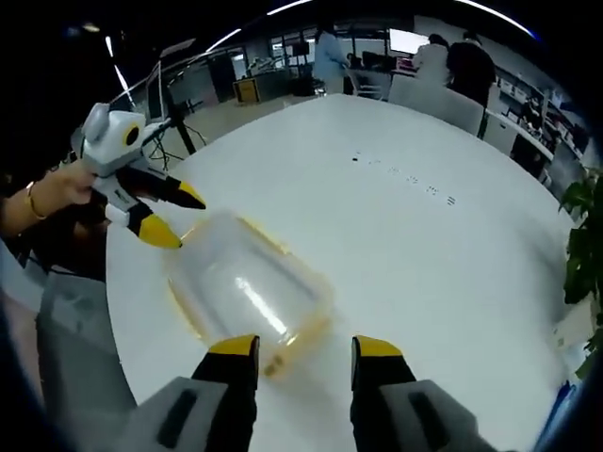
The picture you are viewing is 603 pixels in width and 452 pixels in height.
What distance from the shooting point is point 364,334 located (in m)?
0.187

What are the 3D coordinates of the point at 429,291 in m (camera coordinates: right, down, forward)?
(0.153, 0.059, 0.202)

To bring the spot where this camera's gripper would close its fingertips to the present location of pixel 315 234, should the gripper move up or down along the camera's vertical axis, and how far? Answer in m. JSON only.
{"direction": "up", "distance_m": 0.068}

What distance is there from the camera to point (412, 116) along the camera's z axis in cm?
57.8

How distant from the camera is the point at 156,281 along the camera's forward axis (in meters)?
0.261

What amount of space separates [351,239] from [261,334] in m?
0.166

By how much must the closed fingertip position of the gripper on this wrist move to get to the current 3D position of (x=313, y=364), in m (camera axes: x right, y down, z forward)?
(-0.001, 0.069, 0.047)

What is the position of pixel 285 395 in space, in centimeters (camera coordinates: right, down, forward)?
(-1.8, 15.5, 15.7)

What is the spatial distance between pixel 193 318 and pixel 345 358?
7.57 inches

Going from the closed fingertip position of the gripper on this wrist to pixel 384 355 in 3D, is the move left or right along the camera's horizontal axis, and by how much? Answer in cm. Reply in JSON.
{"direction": "right", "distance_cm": 2.9}

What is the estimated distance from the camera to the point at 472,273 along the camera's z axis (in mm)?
200

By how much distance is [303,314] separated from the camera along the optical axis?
210 mm

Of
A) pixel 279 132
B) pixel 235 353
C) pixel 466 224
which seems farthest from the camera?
pixel 279 132

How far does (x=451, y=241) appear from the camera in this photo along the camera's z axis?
0.774 ft

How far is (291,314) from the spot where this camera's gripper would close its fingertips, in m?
0.091

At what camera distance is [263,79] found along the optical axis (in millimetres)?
3314

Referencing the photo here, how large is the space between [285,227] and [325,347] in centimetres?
17.6

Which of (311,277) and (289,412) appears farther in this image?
(311,277)

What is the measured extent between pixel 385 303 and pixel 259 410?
182 millimetres

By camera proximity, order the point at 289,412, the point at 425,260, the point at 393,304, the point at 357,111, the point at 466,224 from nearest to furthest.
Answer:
the point at 289,412 < the point at 393,304 < the point at 425,260 < the point at 466,224 < the point at 357,111

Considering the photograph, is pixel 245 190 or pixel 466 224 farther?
pixel 245 190

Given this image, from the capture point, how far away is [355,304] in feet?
0.685

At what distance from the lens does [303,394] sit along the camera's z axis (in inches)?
6.15

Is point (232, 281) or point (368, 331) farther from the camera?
point (232, 281)

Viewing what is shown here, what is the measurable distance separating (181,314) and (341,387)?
221 millimetres

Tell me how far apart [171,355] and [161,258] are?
178mm

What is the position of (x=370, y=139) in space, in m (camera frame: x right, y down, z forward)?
(0.173, -0.265, 0.441)
